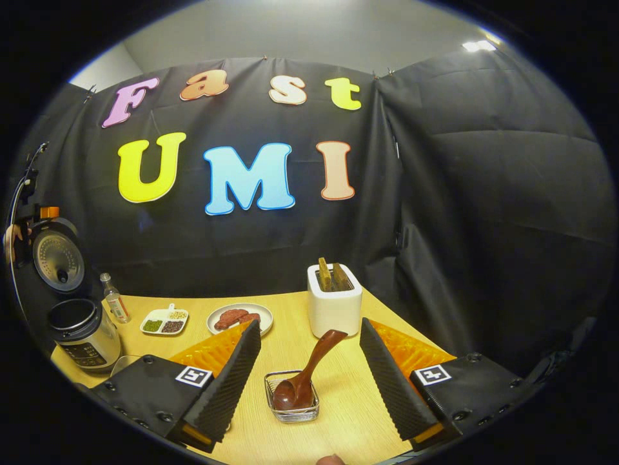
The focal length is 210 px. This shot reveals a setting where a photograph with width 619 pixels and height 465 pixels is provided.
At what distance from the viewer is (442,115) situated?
0.627 m

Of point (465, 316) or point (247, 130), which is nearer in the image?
point (465, 316)

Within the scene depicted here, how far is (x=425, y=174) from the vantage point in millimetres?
788

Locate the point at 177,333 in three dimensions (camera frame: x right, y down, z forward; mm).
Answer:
(-382, 328, 436)

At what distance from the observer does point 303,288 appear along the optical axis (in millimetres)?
926

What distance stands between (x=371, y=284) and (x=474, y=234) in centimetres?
57.3

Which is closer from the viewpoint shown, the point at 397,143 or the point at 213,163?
the point at 213,163

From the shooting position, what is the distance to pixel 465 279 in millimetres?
617

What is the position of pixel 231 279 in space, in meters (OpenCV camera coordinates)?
(-0.333, 0.227, 0.812)

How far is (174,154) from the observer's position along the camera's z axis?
65.0 centimetres

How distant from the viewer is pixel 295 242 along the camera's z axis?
0.889 metres

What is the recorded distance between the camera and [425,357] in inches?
2.97

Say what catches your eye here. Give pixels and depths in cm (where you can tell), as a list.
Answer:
- pale wooden tabletop [347, 400]
- dark brown wooden spoon [308, 371]
- white rectangular chopstick holder [334, 307]: 43.4 cm

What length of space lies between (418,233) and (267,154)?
0.775 metres

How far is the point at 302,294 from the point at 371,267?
439mm

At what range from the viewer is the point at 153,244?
671 mm

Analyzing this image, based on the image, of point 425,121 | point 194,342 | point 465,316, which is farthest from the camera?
point 425,121

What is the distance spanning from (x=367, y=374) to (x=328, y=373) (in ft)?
0.272
